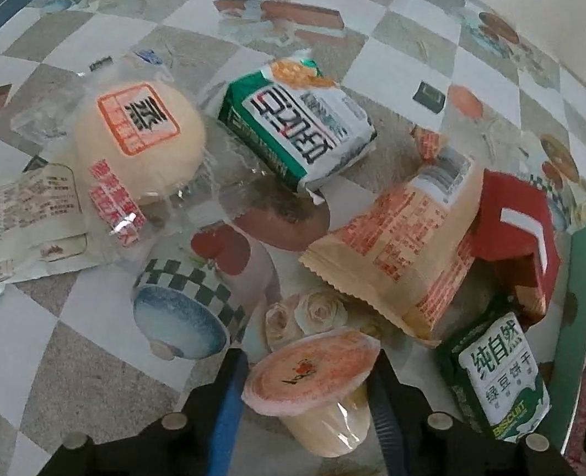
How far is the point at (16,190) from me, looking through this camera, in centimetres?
12.0
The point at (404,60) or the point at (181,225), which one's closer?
point at (181,225)
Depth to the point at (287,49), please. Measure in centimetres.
19.2
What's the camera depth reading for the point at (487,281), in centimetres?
16.1
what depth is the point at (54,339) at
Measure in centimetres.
11.9
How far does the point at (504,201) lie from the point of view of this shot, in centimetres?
12.8
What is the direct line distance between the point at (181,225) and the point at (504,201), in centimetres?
14.4
